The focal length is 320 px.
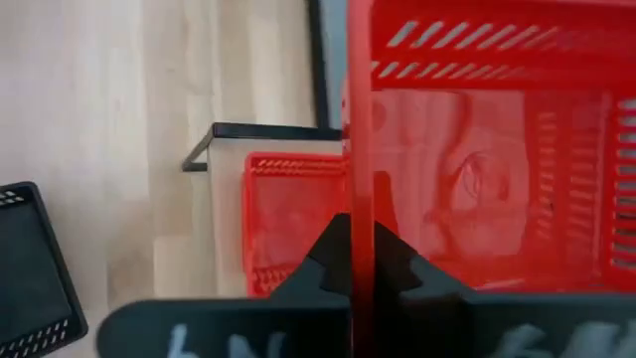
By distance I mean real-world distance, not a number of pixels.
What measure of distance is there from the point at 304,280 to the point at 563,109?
17.7cm

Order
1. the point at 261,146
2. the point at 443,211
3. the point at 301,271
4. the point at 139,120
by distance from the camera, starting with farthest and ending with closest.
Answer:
the point at 139,120 → the point at 261,146 → the point at 443,211 → the point at 301,271

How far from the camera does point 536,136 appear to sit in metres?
0.17

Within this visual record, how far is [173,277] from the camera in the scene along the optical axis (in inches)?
13.90

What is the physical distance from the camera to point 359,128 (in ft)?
0.23

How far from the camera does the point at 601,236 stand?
16.6 cm

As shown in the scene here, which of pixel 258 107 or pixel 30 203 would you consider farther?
pixel 258 107

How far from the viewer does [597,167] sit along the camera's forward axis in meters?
0.17

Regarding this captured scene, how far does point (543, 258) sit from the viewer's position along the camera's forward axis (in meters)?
0.16

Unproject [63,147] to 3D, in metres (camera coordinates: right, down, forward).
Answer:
(-0.267, -0.034, 0.334)

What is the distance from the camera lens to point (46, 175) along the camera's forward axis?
31.1 cm

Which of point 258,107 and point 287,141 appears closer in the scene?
point 287,141

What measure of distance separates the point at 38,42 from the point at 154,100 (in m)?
0.13

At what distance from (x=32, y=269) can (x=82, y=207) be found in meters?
0.08

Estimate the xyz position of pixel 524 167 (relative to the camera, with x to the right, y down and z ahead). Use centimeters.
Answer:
(10.6, -0.6, 16.3)

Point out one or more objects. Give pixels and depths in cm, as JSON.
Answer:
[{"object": "shelf", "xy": [229, 214], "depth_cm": 29.1}]

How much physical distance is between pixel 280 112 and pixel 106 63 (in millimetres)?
223

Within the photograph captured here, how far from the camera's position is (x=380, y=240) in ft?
0.28
